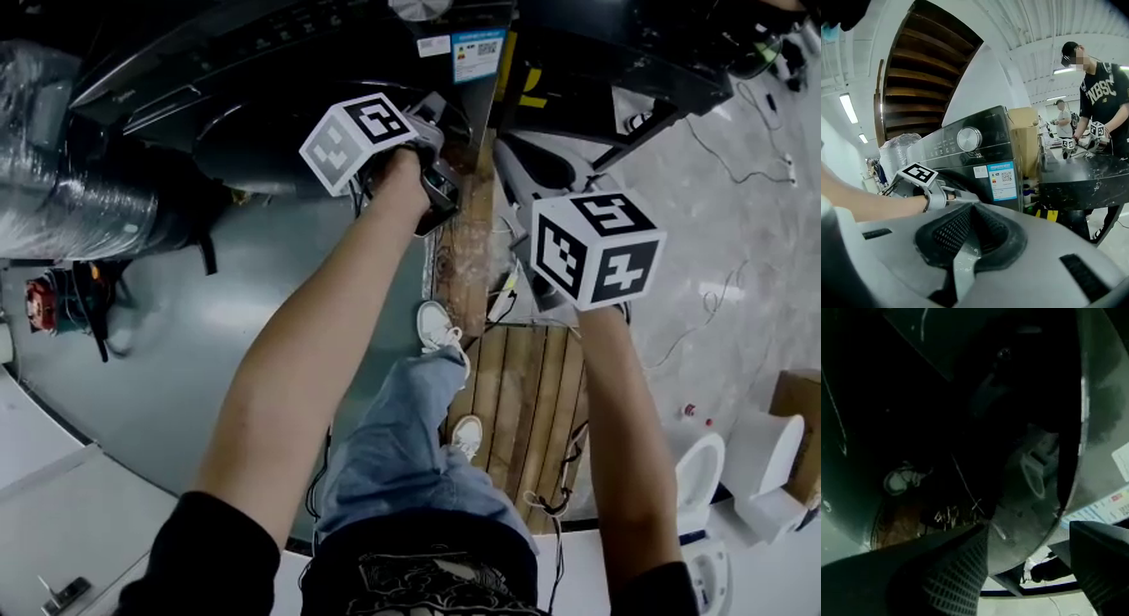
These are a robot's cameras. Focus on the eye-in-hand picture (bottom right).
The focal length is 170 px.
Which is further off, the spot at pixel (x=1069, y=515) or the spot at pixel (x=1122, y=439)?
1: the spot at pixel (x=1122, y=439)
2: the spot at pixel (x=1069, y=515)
2
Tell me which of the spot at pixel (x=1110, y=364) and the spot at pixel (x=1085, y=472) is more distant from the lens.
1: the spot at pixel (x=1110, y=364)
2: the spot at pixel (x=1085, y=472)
2
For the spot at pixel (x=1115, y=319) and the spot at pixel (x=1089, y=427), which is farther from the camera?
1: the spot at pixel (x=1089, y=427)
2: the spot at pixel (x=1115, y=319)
1
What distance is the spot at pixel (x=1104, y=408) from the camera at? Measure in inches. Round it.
3 inches.
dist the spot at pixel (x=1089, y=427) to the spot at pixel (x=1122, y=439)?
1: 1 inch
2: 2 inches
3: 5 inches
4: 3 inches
1
